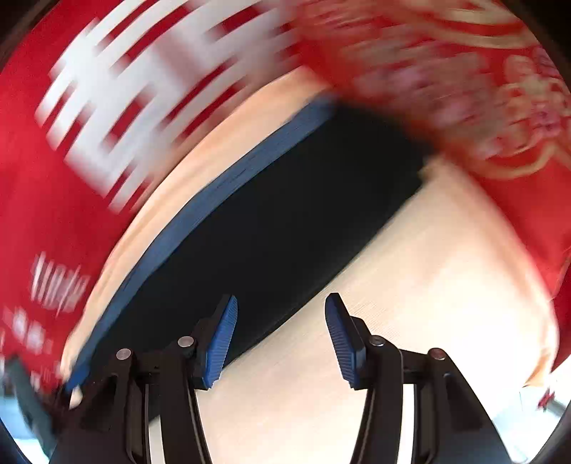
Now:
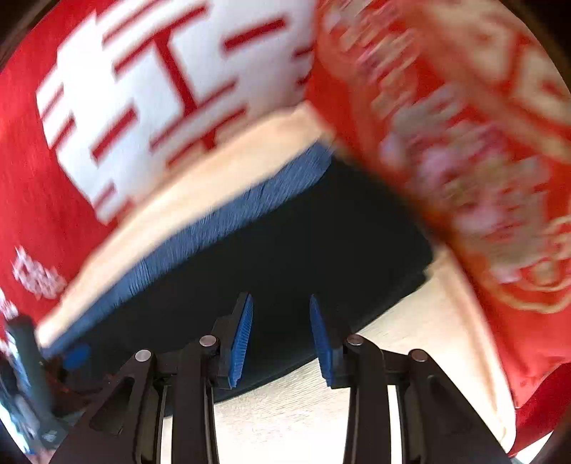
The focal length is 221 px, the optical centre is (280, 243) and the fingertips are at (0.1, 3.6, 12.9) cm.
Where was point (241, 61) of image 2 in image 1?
[233, 42]
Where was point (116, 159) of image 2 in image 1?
[125, 150]
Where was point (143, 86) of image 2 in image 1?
[145, 79]
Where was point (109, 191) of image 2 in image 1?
[121, 181]
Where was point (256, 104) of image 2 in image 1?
[255, 74]
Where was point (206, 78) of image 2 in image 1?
[204, 62]
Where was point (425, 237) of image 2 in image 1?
[413, 143]
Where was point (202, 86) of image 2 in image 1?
[202, 69]
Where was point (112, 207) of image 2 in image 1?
[126, 195]
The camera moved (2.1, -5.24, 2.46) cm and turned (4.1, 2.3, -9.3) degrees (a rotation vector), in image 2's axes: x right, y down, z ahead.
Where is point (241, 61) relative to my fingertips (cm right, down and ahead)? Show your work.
Match in image 1: (233, 42)
Lens distortion: too large to triangulate
Depth ≈ 16.5 cm
Right of the camera ≈ -3.9 cm
Down from the camera ≈ -18.6 cm
Offset = (right, down, depth) − fingertips = (-3.9, -18.6, 16.5) − (0.1, 3.6, 12.9) = (-4.0, -22.2, 3.6) cm
Would closing now pinch that exact spot? no
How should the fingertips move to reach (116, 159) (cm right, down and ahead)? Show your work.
Match in image 1: (125, 150)
Lens distortion: too large to triangulate
Depth ≈ 18.6 cm
Right of the camera ≈ -18.6 cm
Down from the camera ≈ -9.6 cm
Offset = (right, down, depth) − fingertips = (-18.6, -9.6, 18.6) − (0.1, 3.6, 12.9) = (-18.7, -13.2, 5.7) cm
Would closing now pinch that exact spot? no
